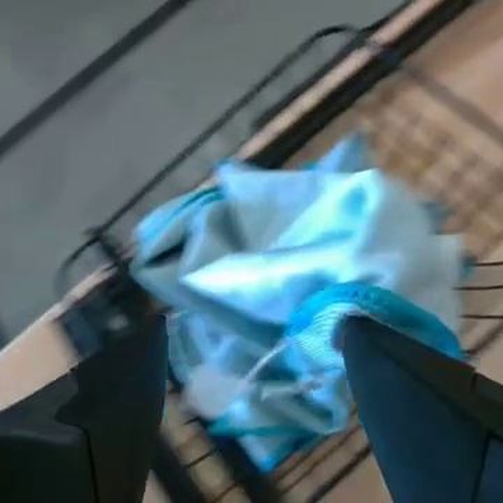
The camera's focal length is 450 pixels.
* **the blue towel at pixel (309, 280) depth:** 258 mm
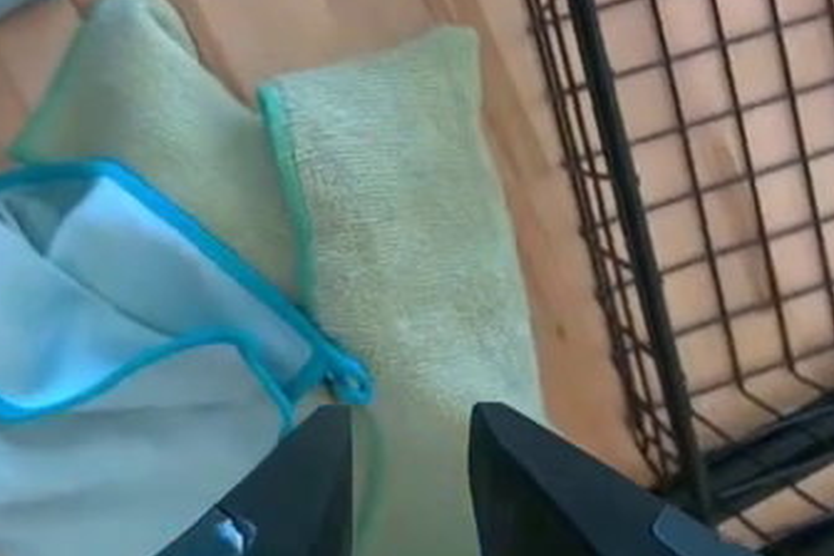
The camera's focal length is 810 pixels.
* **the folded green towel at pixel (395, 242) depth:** 271 mm
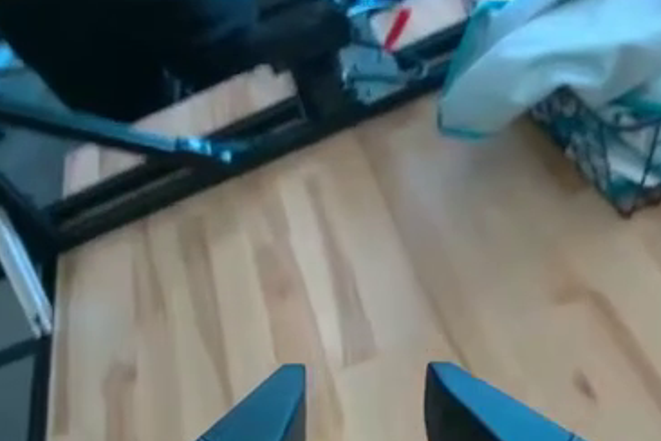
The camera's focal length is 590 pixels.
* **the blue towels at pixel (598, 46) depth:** 404 mm
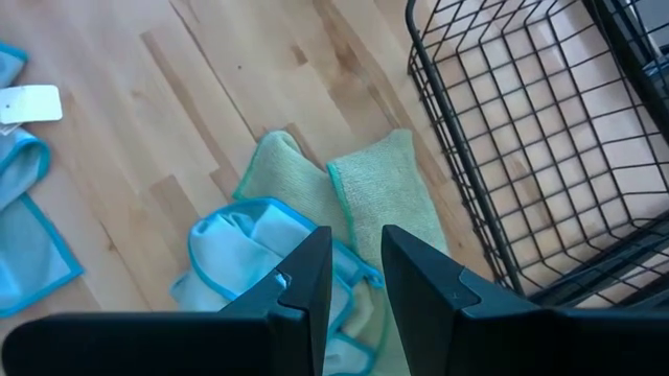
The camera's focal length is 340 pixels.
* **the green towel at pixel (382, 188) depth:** 287 mm
